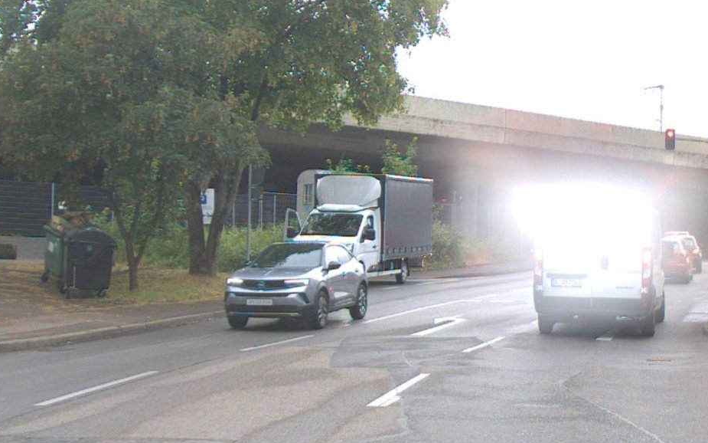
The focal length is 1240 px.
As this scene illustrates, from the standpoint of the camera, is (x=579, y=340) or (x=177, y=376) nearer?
(x=177, y=376)

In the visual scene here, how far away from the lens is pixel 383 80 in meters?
34.8

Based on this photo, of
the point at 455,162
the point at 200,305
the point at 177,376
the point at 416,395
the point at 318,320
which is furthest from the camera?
the point at 455,162

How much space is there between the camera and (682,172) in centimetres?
7383

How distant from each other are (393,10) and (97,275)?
11.4m

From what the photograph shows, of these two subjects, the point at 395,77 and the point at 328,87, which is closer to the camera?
the point at 395,77

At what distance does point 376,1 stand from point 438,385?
66.6 feet

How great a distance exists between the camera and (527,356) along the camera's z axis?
17.2m

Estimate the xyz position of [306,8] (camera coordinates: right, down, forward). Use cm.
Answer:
(-127, -550, 3400)

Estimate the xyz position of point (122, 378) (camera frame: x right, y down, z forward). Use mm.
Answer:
(-2709, 1760, 14917)

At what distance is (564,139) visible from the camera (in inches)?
2595

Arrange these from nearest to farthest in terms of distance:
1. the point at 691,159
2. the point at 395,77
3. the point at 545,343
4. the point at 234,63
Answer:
the point at 545,343 < the point at 234,63 < the point at 395,77 < the point at 691,159

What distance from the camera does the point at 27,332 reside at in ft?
67.2

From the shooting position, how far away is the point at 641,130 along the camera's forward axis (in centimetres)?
6908

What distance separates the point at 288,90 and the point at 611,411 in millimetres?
24793

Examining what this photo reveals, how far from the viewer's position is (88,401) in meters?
12.7

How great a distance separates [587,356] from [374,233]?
19.3 meters

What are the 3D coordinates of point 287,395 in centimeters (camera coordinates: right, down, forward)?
(-68, 171, 1289)

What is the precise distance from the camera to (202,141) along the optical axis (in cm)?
2600

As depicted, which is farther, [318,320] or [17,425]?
[318,320]

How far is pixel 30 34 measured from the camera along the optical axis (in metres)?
27.7

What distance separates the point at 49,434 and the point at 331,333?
11743 mm

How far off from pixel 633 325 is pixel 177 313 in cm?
941
